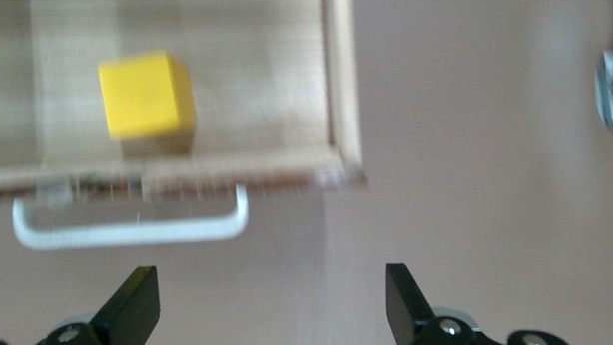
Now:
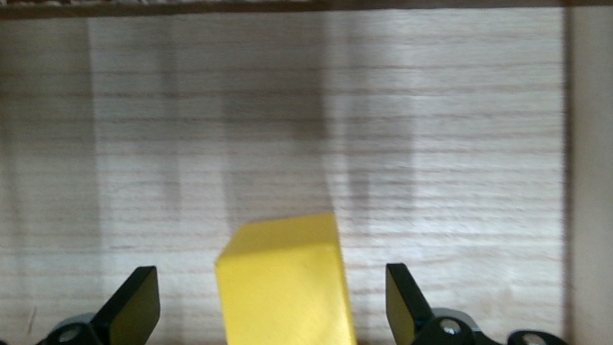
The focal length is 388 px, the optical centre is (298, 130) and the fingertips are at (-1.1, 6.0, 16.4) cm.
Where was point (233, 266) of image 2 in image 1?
[110, 72]
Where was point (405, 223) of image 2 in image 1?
[228, 69]
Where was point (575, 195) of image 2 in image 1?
[327, 54]
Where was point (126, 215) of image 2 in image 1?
[51, 70]
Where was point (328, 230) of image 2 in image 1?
[170, 55]
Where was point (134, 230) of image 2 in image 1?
[56, 80]
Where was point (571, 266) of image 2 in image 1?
[330, 97]
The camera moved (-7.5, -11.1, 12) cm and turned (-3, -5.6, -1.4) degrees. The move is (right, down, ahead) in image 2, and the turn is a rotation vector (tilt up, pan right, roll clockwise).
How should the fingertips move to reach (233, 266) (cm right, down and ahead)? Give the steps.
In image 1: (110, 72)
Lens distortion: small
With the camera's turn undone = (110, 72) rotated by (3, 5.6, 1.4) degrees = (155, 50)
Parallax in y = 50 − 266 = -216 px
Pixels from centre = 50 − 130 = -80 px
Depth = (focal length × move down − pixels from centre × move ahead) ÷ parallax = (388 × (-11.1) − (-80) × 12) ÷ (-216) = (-4306.8 − (-960)) ÷ (-216) = -3346.8 ÷ (-216) = 15.5 cm
Right of the camera = (x − centre x) × depth ÷ focal length = (233 − 298) × 15.5 ÷ 388 = -2.6 cm
Down from the camera = (y − centre y) × depth ÷ focal length = (266 − 130) × 15.5 ÷ 388 = 5.4 cm
From the fingertips = (right, down, depth) − fingertips = (-2.6, 5.4, 15.5) − (-1.1, 6.0, 16.4) = (-1.5, -0.6, -0.9) cm
Between the fingers? yes
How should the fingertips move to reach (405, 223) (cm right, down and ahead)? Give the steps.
In image 1: (228, 69)
Lens distortion: small
With the camera's turn undone = (228, 69) rotated by (3, 5.6, 1.4) degrees = (268, 48)
Parallax in y = 48 − 223 = -175 px
Pixels from centre = 48 − 130 = -82 px
Depth = (focal length × move down − pixels from centre × move ahead) ÷ parallax = (388 × (-11.1) − (-82) × 12) ÷ (-175) = (-4306.8 − (-984)) ÷ (-175) = -3322.8 ÷ (-175) = 19.0 cm
Right of the camera = (x − centre x) × depth ÷ focal length = (405 − 298) × 19.0 ÷ 388 = 5.2 cm
Down from the camera = (y − centre y) × depth ÷ focal length = (223 − 130) × 19.0 ÷ 388 = 4.6 cm
From the fingertips = (right, down, depth) − fingertips = (5.2, 4.6, 19.0) − (-1.1, 6.0, 16.4) = (6.3, -1.4, 2.6) cm
Between the fingers? no
